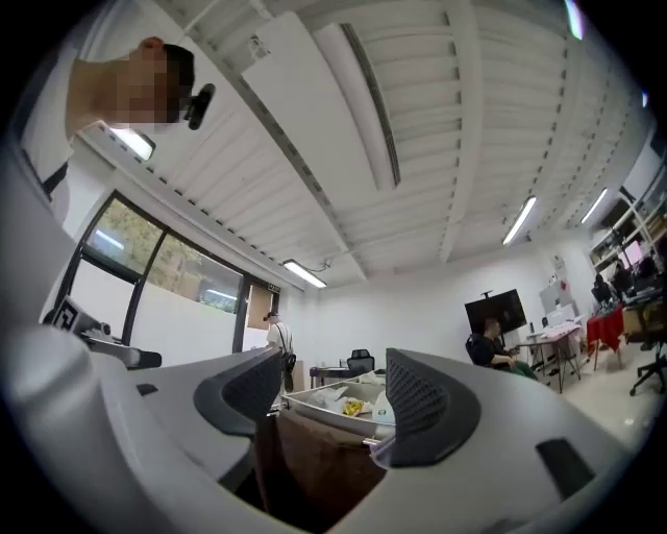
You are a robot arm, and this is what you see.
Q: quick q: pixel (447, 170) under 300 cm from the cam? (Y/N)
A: Y
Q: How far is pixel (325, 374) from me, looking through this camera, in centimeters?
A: 280.9
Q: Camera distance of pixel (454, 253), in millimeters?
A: 2960
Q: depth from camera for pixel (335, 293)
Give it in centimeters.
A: 393.0
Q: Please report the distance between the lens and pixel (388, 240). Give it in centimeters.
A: 259.1
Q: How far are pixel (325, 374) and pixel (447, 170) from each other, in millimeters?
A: 3949
